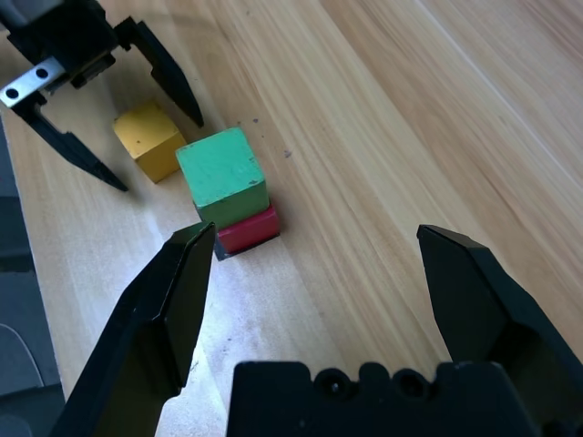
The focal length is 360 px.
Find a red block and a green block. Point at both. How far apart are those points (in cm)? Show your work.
Red block: at (249, 228), depth ~ 23.3 cm
Green block: at (220, 169), depth ~ 20.1 cm
Difference across the image ~ 3.6 cm
Depth difference = 23.3 - 20.1 = 3.2 cm
Total distance = sqrt(difference across the image**2 + depth difference**2) = sqrt(3.6**2 + 3.2**2) = 4.8 cm
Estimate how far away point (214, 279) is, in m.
0.255
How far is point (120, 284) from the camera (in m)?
0.253
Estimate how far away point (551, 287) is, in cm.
24.5
